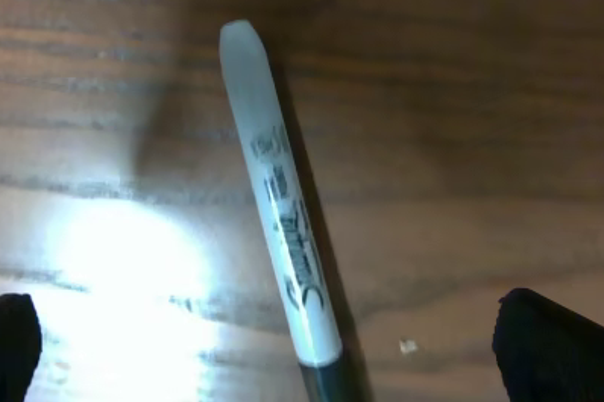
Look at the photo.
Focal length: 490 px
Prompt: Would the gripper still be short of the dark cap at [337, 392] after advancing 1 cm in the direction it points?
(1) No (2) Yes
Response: (2)

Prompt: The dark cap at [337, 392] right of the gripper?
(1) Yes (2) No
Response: (1)

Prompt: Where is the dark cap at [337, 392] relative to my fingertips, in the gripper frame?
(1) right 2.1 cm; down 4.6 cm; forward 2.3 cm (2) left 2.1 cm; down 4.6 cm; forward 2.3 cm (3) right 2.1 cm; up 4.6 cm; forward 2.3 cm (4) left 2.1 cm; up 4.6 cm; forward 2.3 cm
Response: (1)

